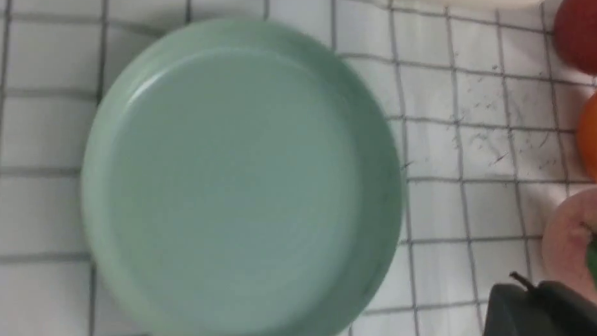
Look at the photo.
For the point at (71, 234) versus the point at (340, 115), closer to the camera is the point at (71, 234).
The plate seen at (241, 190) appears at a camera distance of 328 mm.
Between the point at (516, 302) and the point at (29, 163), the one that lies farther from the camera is the point at (29, 163).
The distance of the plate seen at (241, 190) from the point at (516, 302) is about 235 mm.
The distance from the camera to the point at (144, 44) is 328 mm.
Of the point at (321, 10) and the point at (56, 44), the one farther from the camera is the point at (321, 10).
